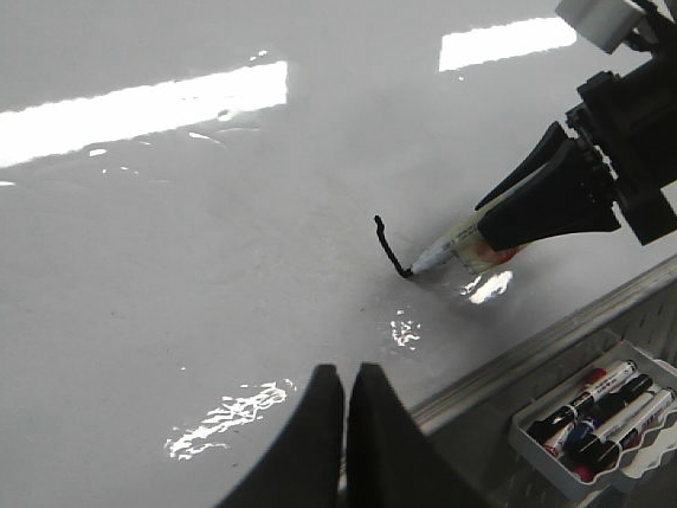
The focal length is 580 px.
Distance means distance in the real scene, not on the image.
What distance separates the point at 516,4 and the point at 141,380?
43.8 cm

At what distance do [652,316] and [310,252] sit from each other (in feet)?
1.500

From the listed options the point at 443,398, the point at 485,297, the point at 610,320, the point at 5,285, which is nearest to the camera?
the point at 5,285

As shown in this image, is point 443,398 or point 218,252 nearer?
point 218,252

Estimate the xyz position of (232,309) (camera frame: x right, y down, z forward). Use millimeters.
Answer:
(-58, 31, 323)

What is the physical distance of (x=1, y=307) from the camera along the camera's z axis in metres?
0.274

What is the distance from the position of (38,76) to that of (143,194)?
0.262 feet

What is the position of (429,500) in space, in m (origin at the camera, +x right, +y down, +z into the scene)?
(0.011, 0.029, 0.070)

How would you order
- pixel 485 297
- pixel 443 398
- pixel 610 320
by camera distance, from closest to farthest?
1. pixel 443 398
2. pixel 485 297
3. pixel 610 320

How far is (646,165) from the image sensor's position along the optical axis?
0.966 ft

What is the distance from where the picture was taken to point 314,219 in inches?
14.25

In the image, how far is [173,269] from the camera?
314mm

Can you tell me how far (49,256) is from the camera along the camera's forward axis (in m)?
0.288

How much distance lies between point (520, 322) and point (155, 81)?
29.0 centimetres

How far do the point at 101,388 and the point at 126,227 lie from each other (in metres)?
0.082

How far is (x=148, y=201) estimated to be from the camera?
12.48 inches

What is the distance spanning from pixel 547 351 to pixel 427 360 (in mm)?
101

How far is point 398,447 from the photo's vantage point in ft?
0.271

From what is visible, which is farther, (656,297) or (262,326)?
(656,297)

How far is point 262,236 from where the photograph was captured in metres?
0.343

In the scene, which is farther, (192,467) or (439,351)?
(439,351)

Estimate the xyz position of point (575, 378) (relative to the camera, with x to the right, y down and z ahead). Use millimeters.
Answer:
(241, 126, 596)

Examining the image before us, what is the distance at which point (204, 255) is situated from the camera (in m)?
0.324
